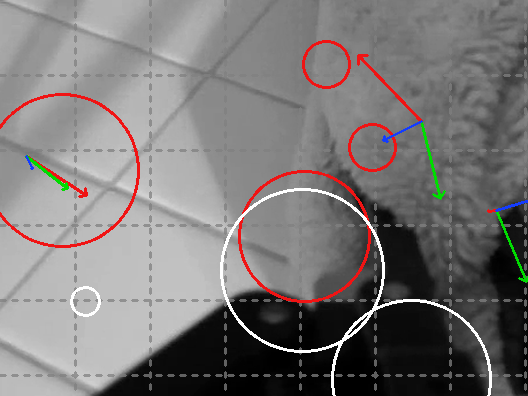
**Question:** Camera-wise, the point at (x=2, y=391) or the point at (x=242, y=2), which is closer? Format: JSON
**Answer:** {"value": "point at (x=2, y=391)"}

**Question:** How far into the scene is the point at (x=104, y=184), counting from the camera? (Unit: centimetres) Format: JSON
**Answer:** {"value_cm": 34.4}

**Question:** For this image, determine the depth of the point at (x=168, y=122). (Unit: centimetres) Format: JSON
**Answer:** {"value_cm": 36.3}

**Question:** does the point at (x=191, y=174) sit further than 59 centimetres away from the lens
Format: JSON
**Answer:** {"value": false}

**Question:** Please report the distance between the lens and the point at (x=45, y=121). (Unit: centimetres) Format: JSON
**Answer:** {"value_cm": 36.9}

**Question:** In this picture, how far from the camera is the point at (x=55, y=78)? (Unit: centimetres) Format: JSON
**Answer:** {"value_cm": 38.6}

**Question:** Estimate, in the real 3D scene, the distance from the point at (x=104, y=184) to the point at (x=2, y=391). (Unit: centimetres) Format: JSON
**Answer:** {"value_cm": 9.2}

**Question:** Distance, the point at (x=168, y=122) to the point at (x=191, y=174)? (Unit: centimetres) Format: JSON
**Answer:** {"value_cm": 3.2}

